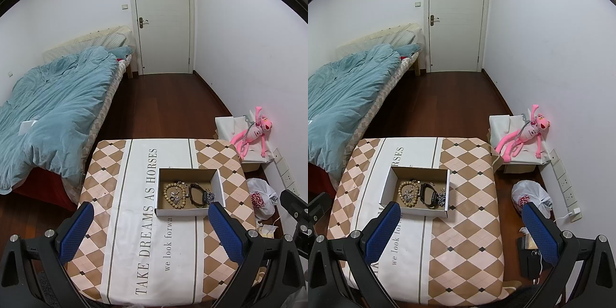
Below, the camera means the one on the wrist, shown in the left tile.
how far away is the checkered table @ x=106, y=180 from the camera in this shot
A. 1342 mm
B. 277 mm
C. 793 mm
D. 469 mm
D
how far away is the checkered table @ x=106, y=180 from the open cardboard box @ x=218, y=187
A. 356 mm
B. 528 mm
A
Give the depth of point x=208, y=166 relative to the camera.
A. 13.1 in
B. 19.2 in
B
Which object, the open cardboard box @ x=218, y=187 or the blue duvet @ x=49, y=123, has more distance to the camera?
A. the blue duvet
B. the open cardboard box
A
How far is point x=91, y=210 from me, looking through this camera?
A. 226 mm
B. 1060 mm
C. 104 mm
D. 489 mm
C
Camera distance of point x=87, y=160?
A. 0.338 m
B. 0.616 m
B
